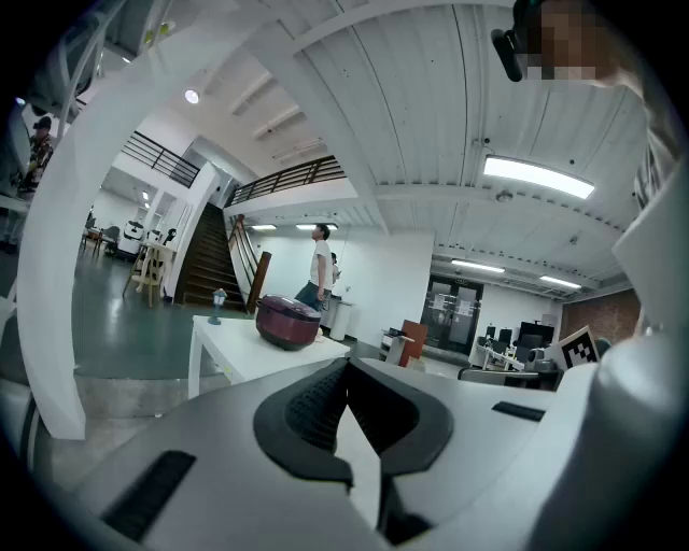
<question>Which of pixel (342, 294) and pixel (446, 219) is at the greater distance from the camera? Reply in plain English.</question>
<answer>Ranking pixel (342, 294) and pixel (446, 219) by depth, the farther comes out as pixel (342, 294).</answer>
<question>Which of pixel (394, 335) and pixel (406, 274) is at the greater distance from the camera? Reply in plain English.</question>
<answer>Ranking pixel (394, 335) and pixel (406, 274) by depth, the farther comes out as pixel (406, 274).</answer>
<question>Which of pixel (354, 168) and pixel (464, 213) is at the greater distance from the camera? Reply in plain English.</question>
<answer>Ranking pixel (354, 168) and pixel (464, 213) by depth, the farther comes out as pixel (464, 213).</answer>
